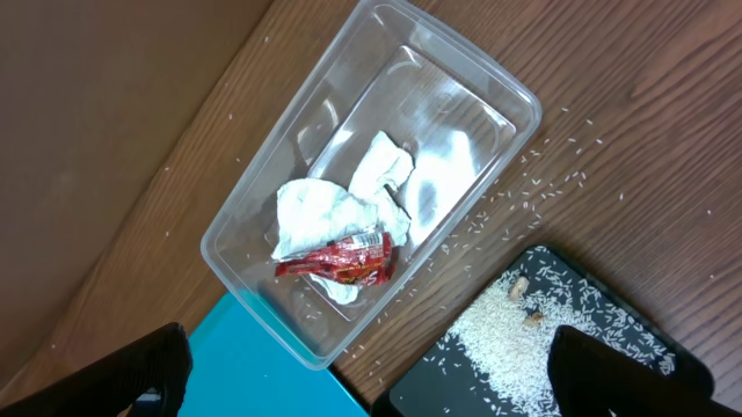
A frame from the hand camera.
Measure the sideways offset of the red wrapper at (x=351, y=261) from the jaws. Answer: 0.8 inches to the left
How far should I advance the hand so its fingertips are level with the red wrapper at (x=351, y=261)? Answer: ~11.0 inches
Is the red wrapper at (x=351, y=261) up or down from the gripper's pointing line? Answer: down
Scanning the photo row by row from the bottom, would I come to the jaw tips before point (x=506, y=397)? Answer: no
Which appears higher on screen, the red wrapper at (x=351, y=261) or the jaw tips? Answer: the red wrapper at (x=351, y=261)
